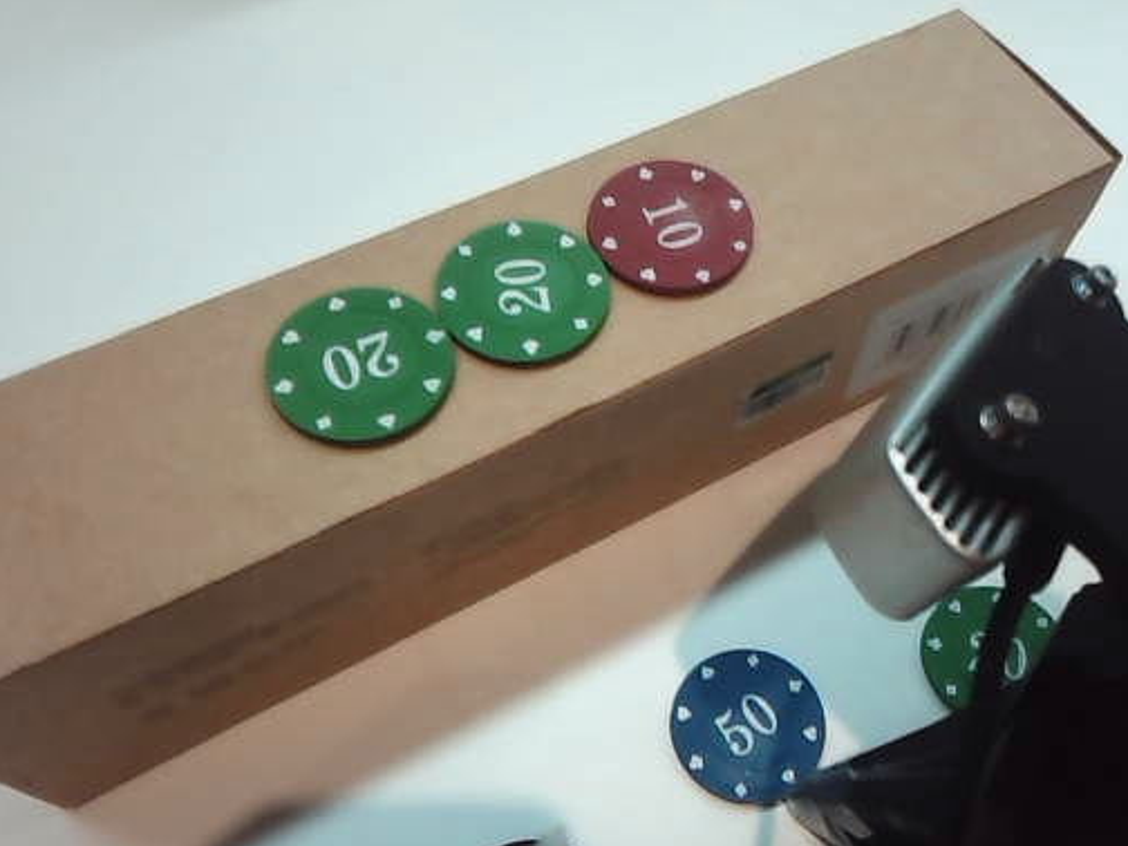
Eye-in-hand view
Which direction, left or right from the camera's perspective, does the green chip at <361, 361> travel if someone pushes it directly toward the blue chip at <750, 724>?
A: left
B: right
B
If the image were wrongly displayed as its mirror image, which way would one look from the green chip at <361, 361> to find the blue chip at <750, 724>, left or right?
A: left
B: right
A
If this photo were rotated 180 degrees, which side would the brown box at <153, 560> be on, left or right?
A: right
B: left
A
